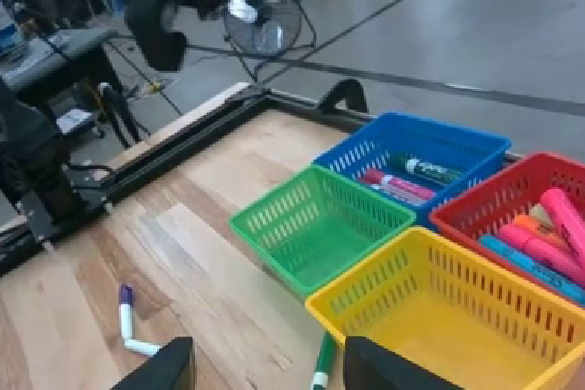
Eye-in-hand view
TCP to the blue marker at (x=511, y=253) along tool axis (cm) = 26.2
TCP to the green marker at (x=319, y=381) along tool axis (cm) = 22.0
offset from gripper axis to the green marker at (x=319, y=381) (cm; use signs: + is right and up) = [+6.3, -15.4]
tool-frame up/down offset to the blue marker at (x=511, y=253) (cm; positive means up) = -6.6
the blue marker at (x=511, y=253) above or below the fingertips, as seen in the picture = above
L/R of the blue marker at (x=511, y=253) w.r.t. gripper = right
